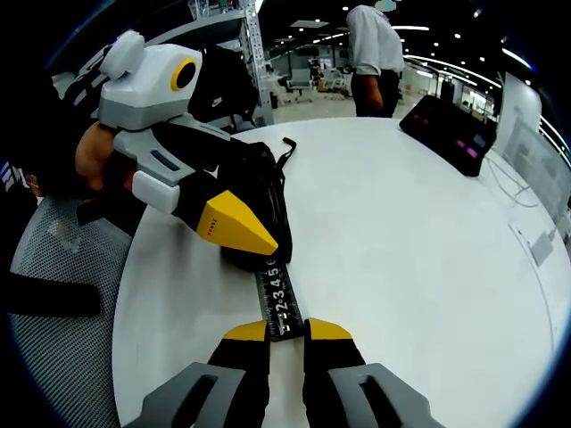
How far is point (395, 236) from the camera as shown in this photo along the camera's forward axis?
17.5 centimetres

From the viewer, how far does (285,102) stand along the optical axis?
3.600m

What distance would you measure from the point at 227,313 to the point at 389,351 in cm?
13.7

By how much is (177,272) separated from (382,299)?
203mm

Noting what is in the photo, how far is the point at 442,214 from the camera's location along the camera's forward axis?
0.604 feet

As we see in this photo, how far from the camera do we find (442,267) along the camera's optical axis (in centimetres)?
14.0

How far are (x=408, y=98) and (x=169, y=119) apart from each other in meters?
5.423

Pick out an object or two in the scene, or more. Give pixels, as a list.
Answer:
- case (256, 212)

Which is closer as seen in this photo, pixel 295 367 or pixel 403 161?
pixel 295 367

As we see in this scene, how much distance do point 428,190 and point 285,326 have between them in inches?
10.32

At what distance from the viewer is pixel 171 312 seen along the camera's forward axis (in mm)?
145

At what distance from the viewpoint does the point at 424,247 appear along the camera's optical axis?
6.30 inches

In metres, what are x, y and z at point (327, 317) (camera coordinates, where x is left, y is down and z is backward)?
(-0.031, 0.071, -0.134)

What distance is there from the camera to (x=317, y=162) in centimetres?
28.4

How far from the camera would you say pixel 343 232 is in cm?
18.8

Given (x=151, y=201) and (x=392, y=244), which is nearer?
(x=151, y=201)

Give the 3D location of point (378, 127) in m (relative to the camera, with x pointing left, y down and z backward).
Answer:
(-0.227, -0.248, -0.386)
